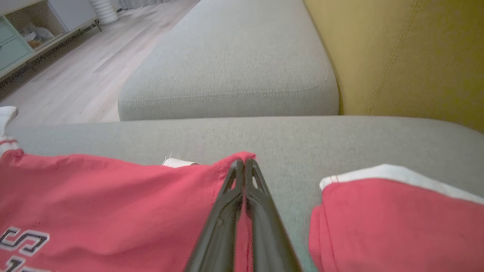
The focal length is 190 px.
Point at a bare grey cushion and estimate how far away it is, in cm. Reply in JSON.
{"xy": [237, 64], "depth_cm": 42.9}
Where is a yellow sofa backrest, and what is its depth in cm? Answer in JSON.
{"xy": [404, 44], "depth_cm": 26.0}
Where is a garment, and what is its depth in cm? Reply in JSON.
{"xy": [397, 222], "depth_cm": 12.0}
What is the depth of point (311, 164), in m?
0.211
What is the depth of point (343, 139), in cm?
24.0
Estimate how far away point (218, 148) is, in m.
0.245
